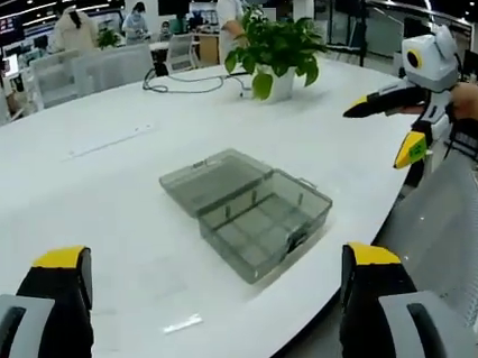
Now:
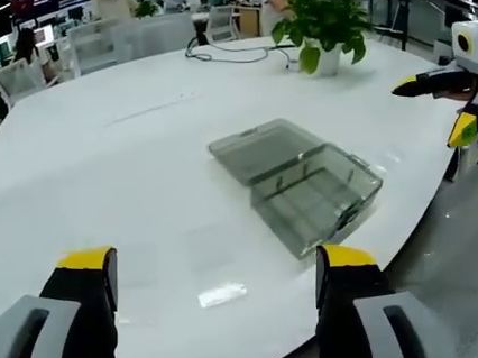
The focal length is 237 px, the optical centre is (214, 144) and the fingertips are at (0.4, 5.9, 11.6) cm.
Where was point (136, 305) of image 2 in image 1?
[103, 332]
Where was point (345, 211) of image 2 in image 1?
[292, 235]
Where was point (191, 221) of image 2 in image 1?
[145, 253]
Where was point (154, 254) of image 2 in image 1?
[114, 285]
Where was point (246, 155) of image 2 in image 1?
[196, 187]
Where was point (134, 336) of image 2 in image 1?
out of view
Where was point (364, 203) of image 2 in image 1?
[312, 225]
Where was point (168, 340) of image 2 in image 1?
out of view
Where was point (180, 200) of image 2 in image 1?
[134, 233]
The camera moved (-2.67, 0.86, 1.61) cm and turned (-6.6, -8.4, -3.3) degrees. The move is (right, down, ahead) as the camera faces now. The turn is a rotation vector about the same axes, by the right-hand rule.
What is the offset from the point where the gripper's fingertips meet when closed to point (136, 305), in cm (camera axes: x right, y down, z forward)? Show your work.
Same point in image 1: (103, 332)
Lens distortion: too large to triangulate
Estimated depth ≈ 20.6 cm
Right of the camera ≈ -8.5 cm
Down from the camera ≈ 17.6 cm
Offset = (right, down, depth) - fingertips = (-8.5, 17.6, 20.6) - (0.4, 5.9, 11.6) = (-8.9, 11.7, 9.0) cm
If I closed now, would that point be between the fingertips? no
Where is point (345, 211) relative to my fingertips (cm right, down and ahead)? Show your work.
Same point in image 1: (292, 235)
Lens distortion: too large to triangulate
Estimated depth ≈ 23.6 cm
Right of the camera ≈ 15.1 cm
Down from the camera ≈ 7.7 cm
Offset = (right, down, depth) - fingertips = (15.1, 7.7, 23.6) - (0.4, 5.9, 11.6) = (14.7, 1.8, 12.0) cm
If I closed now, would that point be between the fingertips? no
